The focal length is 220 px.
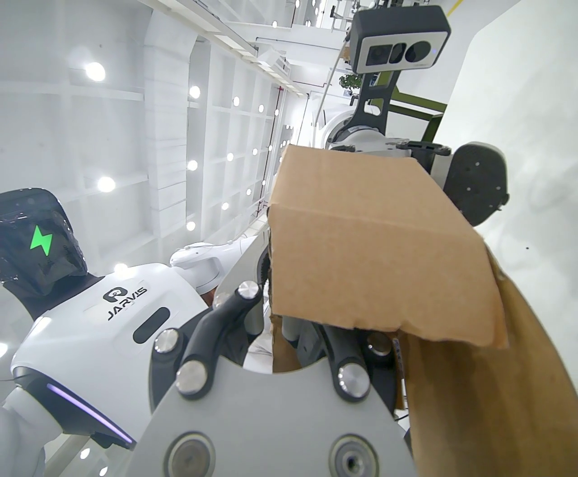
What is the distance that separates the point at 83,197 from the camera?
3138mm

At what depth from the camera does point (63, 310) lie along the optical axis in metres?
0.308

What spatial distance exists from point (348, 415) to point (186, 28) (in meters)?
5.242

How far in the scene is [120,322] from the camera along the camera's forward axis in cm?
30.5

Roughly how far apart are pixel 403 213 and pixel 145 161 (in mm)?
4825

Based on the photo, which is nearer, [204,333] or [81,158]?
[204,333]

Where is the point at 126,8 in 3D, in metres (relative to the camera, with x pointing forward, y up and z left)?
(2.816, 3.258, 2.354)

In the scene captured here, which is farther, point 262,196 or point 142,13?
point 262,196

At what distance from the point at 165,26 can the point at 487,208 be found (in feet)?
16.269

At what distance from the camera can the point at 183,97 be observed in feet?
13.086

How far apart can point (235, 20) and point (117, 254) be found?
16.607 feet

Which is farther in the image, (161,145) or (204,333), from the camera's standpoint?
(161,145)

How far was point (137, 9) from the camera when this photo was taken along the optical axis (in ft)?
9.675

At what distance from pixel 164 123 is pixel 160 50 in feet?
3.759

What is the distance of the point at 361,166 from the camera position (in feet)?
0.341

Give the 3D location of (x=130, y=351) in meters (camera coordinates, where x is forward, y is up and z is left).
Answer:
(0.297, -0.183, 0.226)

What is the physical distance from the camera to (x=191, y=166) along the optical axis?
184.44 inches

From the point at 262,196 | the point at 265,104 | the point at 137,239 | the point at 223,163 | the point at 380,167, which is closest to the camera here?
the point at 380,167

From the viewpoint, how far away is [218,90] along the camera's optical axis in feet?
14.534

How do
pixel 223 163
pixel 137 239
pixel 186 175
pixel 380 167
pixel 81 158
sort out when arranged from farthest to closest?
pixel 223 163, pixel 186 175, pixel 137 239, pixel 81 158, pixel 380 167

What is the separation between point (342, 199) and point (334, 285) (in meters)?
0.032

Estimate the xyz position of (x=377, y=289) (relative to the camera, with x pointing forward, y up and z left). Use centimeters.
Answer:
(6.0, -1.8, -2.6)

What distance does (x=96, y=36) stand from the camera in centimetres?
264.0
